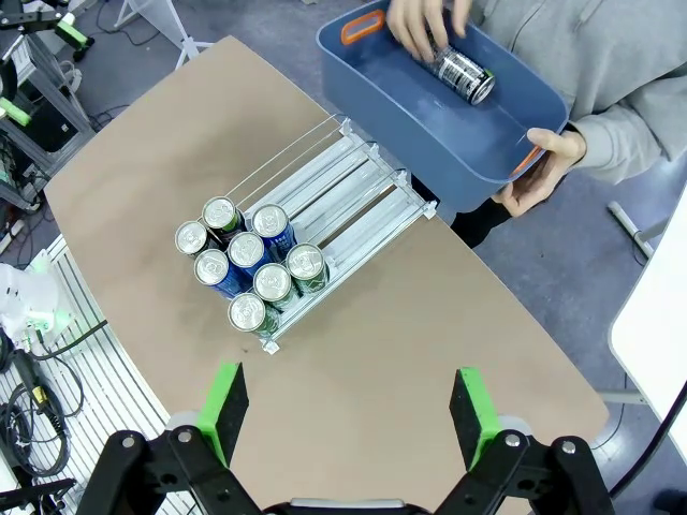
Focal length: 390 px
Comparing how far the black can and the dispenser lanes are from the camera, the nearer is the black can.
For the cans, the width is 49 mm.
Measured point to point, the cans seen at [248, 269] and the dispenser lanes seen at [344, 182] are 266 mm apart.
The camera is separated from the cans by 521 mm.
